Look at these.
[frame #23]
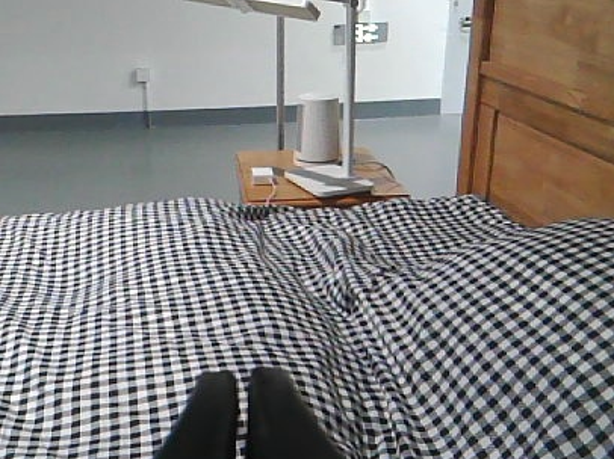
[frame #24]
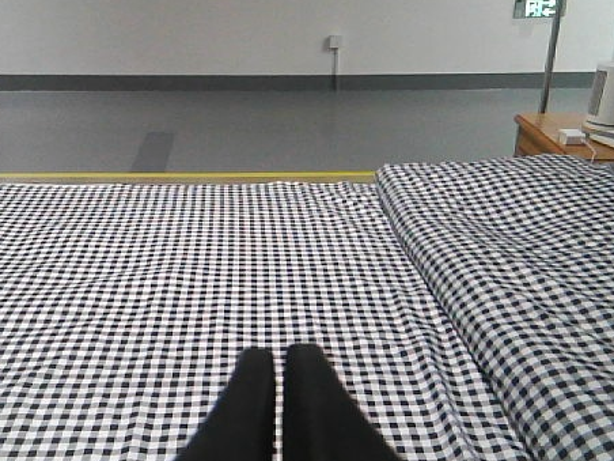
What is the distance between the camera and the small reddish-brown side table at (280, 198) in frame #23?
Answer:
Approx. 1.8 m.
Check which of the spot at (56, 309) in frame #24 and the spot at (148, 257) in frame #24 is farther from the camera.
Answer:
The spot at (148, 257) in frame #24.
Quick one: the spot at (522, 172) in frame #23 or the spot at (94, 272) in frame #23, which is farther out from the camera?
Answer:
The spot at (522, 172) in frame #23.
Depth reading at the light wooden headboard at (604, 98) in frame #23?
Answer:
Approx. 1.1 m.
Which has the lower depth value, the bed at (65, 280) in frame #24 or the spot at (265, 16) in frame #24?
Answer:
The bed at (65, 280) in frame #24.
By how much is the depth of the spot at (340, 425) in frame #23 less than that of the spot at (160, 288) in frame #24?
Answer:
0.3 m.
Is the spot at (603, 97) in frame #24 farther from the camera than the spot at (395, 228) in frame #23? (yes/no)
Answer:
Yes.
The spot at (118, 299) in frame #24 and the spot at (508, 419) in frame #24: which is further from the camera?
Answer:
The spot at (118, 299) in frame #24.
